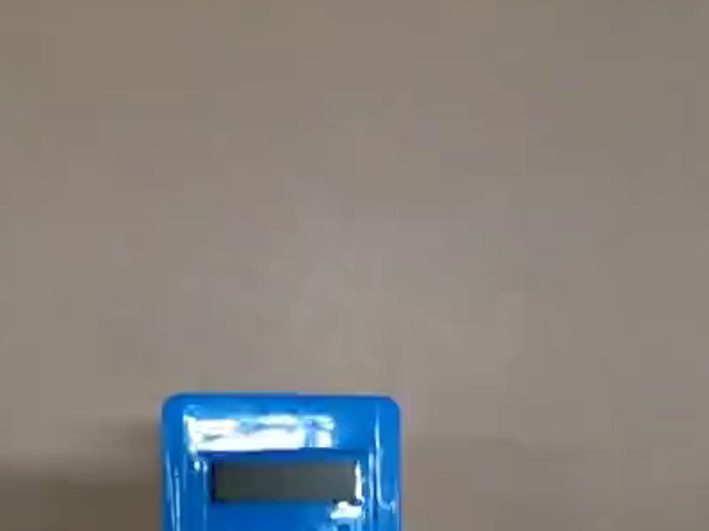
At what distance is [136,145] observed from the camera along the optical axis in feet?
0.796

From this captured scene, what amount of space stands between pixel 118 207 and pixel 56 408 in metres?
0.071

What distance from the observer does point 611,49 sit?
0.923 feet

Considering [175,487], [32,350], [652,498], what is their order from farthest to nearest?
1. [652,498]
2. [32,350]
3. [175,487]

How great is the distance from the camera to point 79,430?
219 mm

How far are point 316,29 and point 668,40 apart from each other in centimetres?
14.2

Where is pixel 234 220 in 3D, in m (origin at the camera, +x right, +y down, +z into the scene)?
(-0.042, -0.016, 0.243)

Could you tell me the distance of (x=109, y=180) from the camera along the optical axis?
23.8 centimetres

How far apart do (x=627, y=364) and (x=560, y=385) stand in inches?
1.11

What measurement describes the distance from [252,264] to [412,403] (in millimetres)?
74

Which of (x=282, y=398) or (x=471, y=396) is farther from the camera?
(x=471, y=396)

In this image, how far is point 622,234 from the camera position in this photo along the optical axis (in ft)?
0.869

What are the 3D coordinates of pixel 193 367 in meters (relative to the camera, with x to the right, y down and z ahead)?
(-0.055, 0.035, 0.229)

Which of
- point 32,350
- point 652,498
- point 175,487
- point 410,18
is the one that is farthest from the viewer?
point 410,18

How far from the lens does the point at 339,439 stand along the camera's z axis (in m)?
0.141

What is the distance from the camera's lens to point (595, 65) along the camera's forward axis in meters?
0.279

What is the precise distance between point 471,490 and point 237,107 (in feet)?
0.518

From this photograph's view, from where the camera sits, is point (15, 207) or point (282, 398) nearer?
point (282, 398)

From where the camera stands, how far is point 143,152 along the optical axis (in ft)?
0.796

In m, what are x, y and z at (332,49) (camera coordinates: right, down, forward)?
(-0.009, -0.080, 0.262)

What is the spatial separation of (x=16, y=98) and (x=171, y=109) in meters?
0.053

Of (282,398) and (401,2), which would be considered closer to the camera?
(282,398)

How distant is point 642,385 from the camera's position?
0.829 feet
